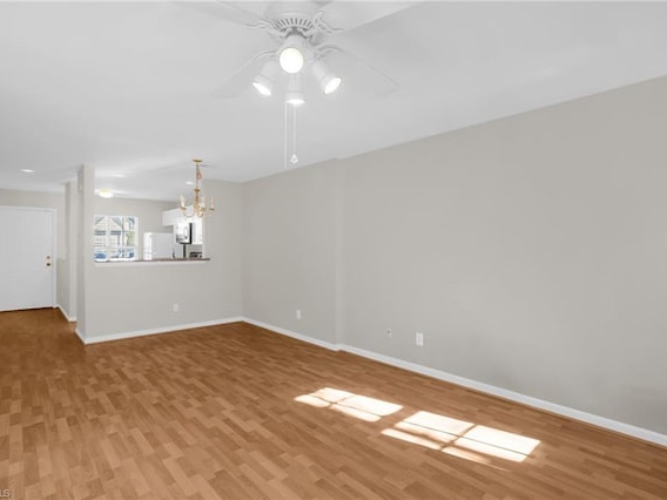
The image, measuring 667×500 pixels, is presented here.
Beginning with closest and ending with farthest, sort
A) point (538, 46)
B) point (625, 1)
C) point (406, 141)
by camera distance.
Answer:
point (625, 1) < point (538, 46) < point (406, 141)

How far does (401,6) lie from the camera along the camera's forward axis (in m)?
1.28

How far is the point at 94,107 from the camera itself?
293 cm

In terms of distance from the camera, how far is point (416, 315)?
390 cm

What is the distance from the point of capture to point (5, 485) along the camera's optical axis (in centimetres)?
205

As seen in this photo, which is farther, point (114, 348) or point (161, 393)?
point (114, 348)

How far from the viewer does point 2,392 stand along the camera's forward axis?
332cm

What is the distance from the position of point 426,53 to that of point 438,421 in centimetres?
252

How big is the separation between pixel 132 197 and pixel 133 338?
4.39 metres

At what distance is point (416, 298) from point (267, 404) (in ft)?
5.94

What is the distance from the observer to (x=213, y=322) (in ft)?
20.2

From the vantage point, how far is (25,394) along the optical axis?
3.28m

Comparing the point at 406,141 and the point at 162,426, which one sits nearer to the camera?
the point at 162,426

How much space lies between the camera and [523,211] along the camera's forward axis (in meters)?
3.10

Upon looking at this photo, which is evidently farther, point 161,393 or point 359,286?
point 359,286

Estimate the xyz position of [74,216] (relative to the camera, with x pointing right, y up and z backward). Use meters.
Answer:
(-4.59, 0.59, -6.61)

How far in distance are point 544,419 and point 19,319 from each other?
789 centimetres

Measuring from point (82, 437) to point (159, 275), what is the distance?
3421mm

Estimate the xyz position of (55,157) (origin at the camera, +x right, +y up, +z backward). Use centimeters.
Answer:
(-342, 114, -459)

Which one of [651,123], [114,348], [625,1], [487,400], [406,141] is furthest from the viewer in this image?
[114,348]

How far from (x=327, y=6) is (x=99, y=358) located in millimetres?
4602

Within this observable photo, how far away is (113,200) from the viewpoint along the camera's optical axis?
8401 mm

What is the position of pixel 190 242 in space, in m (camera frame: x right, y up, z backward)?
(-2.63, 0.14, -6.87)
